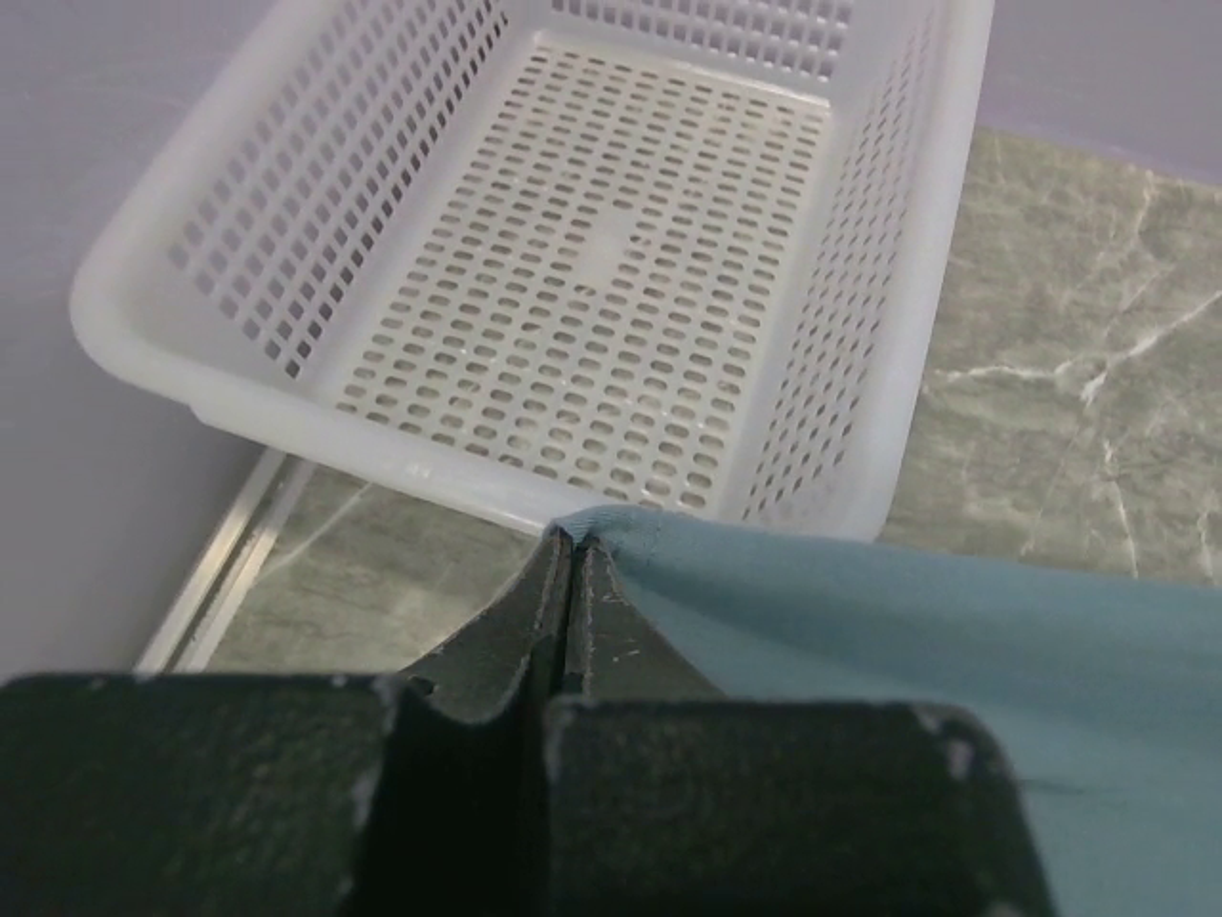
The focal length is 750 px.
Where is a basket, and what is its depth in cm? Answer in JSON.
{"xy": [520, 262], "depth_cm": 36.5}
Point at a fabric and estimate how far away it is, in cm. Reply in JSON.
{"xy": [1117, 772], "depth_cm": 25.4}
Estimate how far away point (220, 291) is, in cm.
28.0
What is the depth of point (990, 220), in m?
0.39
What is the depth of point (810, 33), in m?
0.39
